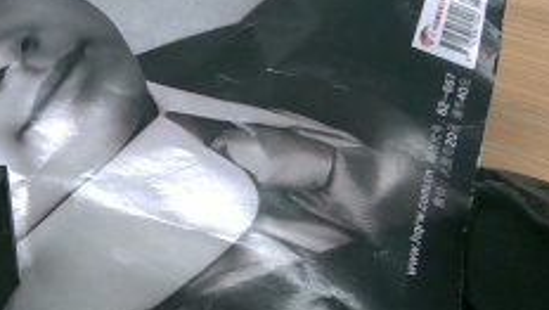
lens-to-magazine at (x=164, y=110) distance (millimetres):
95
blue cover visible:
no
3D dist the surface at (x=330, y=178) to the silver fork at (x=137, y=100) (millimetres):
not in view
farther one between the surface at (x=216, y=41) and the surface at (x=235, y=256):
surface at (x=216, y=41)
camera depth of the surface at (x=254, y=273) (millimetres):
77
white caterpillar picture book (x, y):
not found
